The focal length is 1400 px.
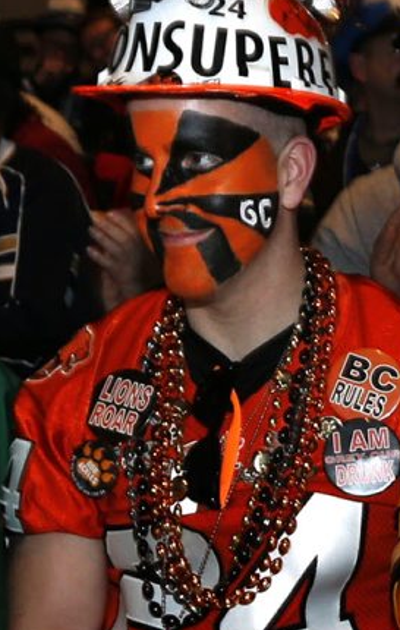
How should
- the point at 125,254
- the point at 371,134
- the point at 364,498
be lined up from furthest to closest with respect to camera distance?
the point at 371,134
the point at 125,254
the point at 364,498

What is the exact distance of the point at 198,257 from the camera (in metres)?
2.36

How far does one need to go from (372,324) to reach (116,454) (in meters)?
0.50

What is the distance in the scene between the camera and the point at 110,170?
220 inches

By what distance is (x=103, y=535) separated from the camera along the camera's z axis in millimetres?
2440

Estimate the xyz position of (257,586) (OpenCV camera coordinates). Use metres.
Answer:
(0.09, 0.44, 2.29)

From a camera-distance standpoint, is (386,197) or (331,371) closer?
(331,371)

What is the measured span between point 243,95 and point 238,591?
0.82 meters

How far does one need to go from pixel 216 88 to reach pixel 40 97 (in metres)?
6.24

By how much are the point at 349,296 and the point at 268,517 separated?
436 mm

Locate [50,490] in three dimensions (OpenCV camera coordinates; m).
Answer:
(-0.26, 0.30, 2.41)

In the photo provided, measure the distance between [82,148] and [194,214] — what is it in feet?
15.0

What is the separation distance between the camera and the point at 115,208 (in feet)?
17.6

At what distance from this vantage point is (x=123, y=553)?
2.41 m

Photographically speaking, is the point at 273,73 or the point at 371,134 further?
the point at 371,134

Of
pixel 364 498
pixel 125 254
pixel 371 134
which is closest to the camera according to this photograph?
pixel 364 498

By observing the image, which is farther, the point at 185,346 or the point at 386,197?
the point at 386,197

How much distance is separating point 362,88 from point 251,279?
115 inches

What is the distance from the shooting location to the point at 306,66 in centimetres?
240

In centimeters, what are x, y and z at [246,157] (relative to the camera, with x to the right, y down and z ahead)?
(8, -27, 238)

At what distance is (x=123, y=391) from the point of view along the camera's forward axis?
2467 mm

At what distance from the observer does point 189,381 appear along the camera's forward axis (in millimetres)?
2469

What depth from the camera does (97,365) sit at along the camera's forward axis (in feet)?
8.32
